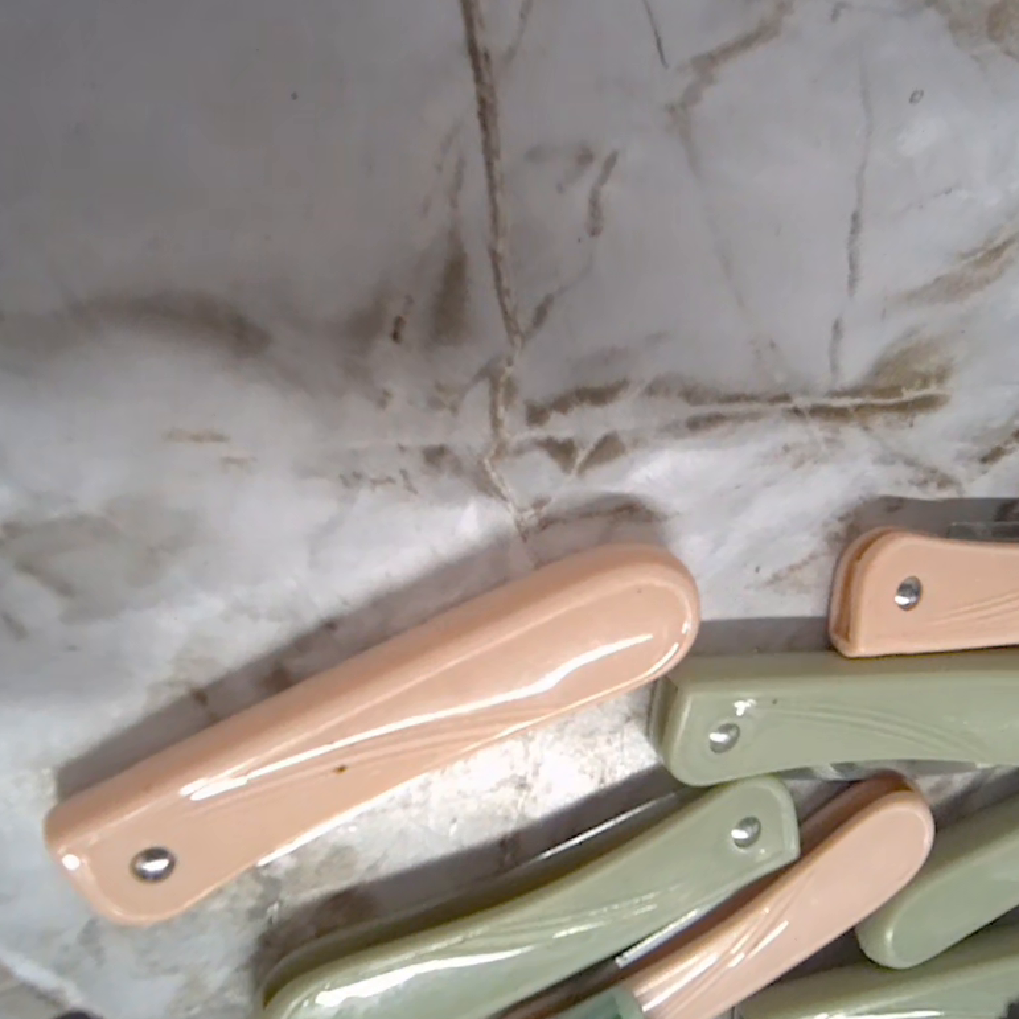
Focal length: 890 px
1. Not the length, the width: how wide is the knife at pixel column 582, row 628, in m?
0.019
